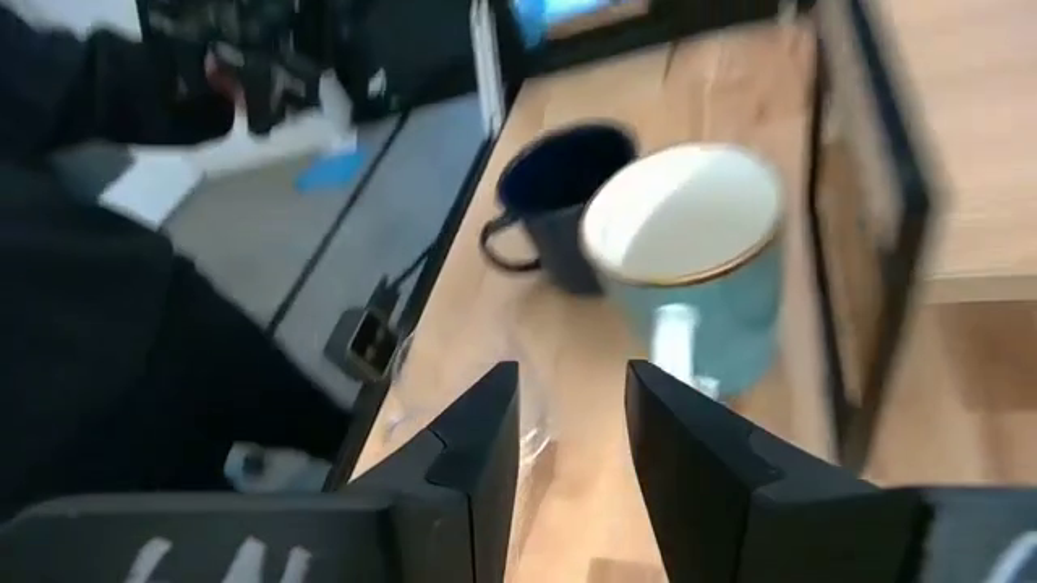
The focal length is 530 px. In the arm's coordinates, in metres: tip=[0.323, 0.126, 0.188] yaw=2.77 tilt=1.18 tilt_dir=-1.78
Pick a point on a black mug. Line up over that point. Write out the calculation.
Black mug: pixel (553, 193)
Going straight down, the gripper lands: below the picture
Gap right in the picture ≈ -0.044 m
Gap up in the picture ≈ 0.275 m
Picture right, in the arm's axes = (cos(yaw), sin(yaw)) = (cos(2.77), sin(2.77)) = (-0.932, 0.363)
Picture up, in the arm's axes = (-sin(yaw), cos(yaw)) = (-0.363, -0.932)
Move = gap right · picture right + gap up · picture up = -0.044 · (-0.932, 0.363) + 0.275 · (-0.363, -0.932) = (-0.059, -0.272) m
Goal = tip + move = (0.323, 0.126) + (-0.059, -0.272) = (0.264, -0.146) m
Length of the move = √((-0.059)² + (-0.272)²) = 0.278 m
Lined up before the move (within 0.02 m)? 0.278 ≥ 0.02, so no
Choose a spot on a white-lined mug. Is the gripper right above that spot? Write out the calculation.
White-lined mug: pixel (697, 259)
Going straight down, the gripper lands: below the picture
Gap right in the picture ≈ 0.036 m
Gap up in the picture ≈ 0.105 m
Picture right, in the arm's axes = (cos(yaw), sin(yaw)) = (cos(2.77), sin(2.77)) = (-0.932, 0.363)
Picture up, in the arm's axes = (-sin(yaw), cos(yaw)) = (-0.363, -0.932)
Move = gap right · picture right + gap up · picture up = 0.036 · (-0.932, 0.363) + 0.105 · (-0.363, -0.932) = (-0.072, -0.085) m
Goal = tip + move = (0.323, 0.126) + (-0.072, -0.085) = (0.251, 0.041) m
Length of the move = √((-0.072)² + (-0.085)²) = 0.111 m
Lined up (within 0.02 m)? 0.111 ≥ 0.02, so no
